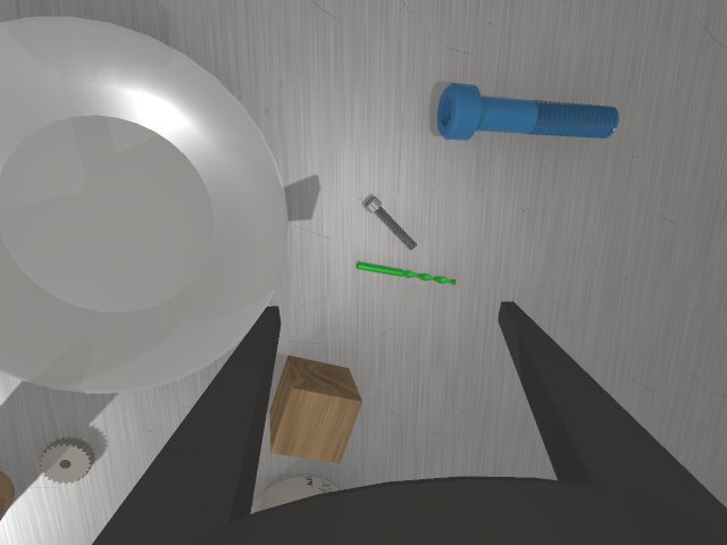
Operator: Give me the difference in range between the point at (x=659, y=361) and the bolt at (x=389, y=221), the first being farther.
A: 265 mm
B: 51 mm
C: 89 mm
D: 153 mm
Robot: C
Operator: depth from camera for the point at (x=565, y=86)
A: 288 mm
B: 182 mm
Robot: A
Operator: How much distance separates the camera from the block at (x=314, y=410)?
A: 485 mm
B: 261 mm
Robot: B
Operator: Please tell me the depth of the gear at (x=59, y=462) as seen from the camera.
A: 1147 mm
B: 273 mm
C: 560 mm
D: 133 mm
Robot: B
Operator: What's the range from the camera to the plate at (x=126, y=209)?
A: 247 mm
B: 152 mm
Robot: A
